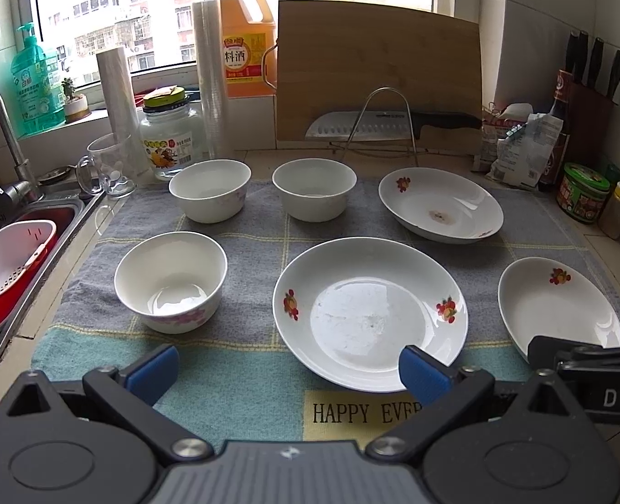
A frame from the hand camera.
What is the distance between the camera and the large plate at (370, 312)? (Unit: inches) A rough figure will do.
13

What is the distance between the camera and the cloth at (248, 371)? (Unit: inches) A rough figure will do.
11

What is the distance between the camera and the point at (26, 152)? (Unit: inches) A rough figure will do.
23

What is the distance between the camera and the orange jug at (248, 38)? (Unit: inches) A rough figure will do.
20

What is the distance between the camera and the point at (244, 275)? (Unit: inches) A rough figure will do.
14

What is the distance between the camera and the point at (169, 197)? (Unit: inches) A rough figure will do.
19

